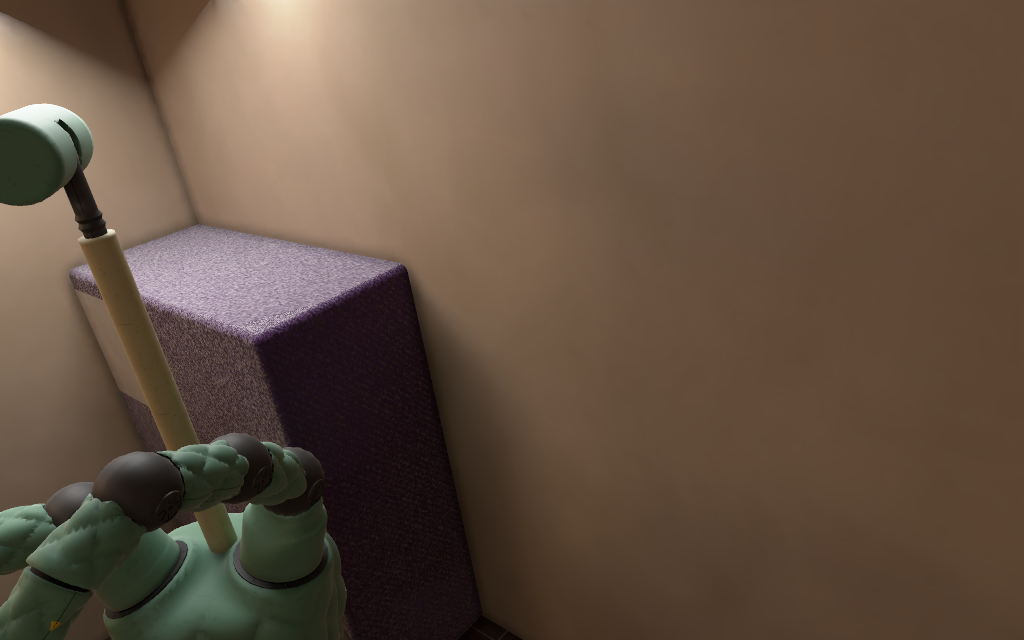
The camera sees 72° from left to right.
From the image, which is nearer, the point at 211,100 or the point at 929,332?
the point at 929,332

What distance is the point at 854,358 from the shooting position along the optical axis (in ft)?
3.644

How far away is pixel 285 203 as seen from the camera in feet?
6.548

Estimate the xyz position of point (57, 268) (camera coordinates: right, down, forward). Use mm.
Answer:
(-1349, -153, 2105)

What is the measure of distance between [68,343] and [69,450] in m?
0.343

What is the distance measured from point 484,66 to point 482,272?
1.467ft

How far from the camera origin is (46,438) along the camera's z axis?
2165 mm

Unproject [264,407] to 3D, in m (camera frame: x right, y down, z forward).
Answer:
(-0.556, 0.196, 1.592)

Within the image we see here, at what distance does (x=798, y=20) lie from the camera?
0.960 metres

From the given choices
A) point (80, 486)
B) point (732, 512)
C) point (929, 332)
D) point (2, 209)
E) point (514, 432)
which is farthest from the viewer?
point (2, 209)

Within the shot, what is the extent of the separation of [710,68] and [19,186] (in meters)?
0.982

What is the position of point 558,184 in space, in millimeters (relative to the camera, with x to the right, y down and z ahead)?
(88, -256, 1343)

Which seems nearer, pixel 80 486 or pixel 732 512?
pixel 80 486

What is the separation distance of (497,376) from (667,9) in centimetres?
92.0

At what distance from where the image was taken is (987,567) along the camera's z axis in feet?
3.658

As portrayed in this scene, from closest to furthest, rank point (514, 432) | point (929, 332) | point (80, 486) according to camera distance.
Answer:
point (929, 332), point (80, 486), point (514, 432)

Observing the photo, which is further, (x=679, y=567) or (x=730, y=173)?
(x=679, y=567)

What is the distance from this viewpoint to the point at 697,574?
1.550 meters

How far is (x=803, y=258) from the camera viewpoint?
109.6cm

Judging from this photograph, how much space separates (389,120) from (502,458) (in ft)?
2.887

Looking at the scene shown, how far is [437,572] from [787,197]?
4.890ft

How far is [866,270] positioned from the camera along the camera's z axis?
104.2 cm

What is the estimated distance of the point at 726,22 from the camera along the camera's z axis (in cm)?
102.1
